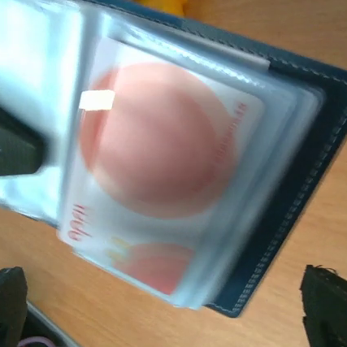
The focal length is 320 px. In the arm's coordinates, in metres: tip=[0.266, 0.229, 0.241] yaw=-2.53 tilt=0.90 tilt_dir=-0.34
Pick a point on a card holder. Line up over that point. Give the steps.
Card holder: at (309, 141)
Spot straight below the gripper: (200, 279)
Offset right in the image ≈ 0.043 m
Offset up in the image ≈ 0.040 m
Image right, in the arm's axes = (cos(yaw), sin(yaw)) = (cos(-2.53), sin(-2.53)) = (-0.819, -0.574)
Image up, in the arm's axes = (-sin(yaw), cos(yaw)) = (0.574, -0.819)
Move = offset right · image right + offset up · image up = 0.043 · (-0.819, -0.574) + 0.040 · (0.574, -0.819) = (-0.012, -0.057) m
Target = tip + move = (0.266, 0.229) + (-0.012, -0.057) = (0.254, 0.172) m
Length of the move = √((-0.012)² + (-0.057)²) = 0.058 m
Already lined up (within 0.02 m)? 0.058 ≥ 0.02, so no
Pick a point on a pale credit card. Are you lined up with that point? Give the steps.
Pale credit card: at (147, 154)
Spot straight below the gripper: (200, 279)
Offset right in the image ≈ -0.003 m
Offset up in the image ≈ 0.040 m
Image right, in the arm's axes = (cos(yaw), sin(yaw)) = (cos(-2.53), sin(-2.53)) = (-0.819, -0.574)
Image up, in the arm's axes = (-sin(yaw), cos(yaw)) = (0.574, -0.819)
Move = offset right · image right + offset up · image up = -0.003 · (-0.819, -0.574) + 0.040 · (0.574, -0.819) = (0.025, -0.031) m
Target = tip + move = (0.266, 0.229) + (0.025, -0.031) = (0.291, 0.198) m
Length of the move = √(0.025² + (-0.031)²) = 0.040 m
Lined up (within 0.02 m)? 0.040 ≥ 0.02, so no
